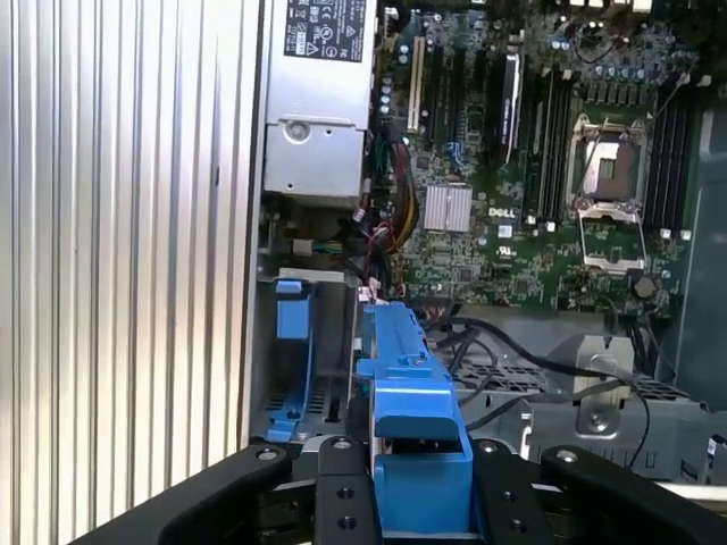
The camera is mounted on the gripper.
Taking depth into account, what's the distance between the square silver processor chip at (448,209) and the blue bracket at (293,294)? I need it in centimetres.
It's about 20.3 centimetres.

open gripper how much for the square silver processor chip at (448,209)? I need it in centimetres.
Around 4.5 centimetres, I'd say.

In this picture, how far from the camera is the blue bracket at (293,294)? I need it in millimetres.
Approximately 316 millimetres.

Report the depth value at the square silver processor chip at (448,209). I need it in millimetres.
That's 447 millimetres.

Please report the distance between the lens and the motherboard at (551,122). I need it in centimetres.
It's 44.4 centimetres away.

